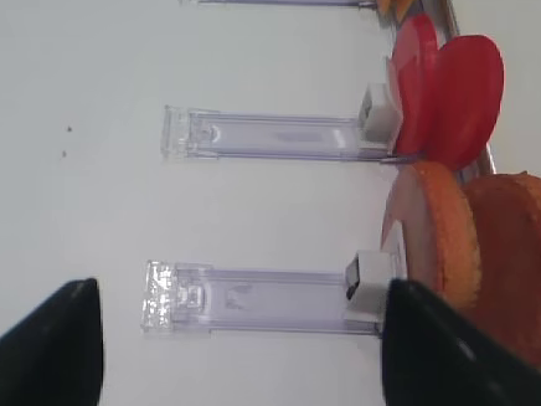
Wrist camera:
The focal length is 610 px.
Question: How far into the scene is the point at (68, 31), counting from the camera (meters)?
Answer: 0.435

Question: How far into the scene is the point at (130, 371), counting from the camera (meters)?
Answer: 0.313

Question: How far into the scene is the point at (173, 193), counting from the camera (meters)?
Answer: 0.370

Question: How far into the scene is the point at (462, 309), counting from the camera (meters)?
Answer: 0.252

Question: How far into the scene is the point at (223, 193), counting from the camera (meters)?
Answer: 0.372

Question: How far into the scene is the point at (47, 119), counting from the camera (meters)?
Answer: 0.392

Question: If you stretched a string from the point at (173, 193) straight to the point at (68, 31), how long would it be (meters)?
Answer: 0.163

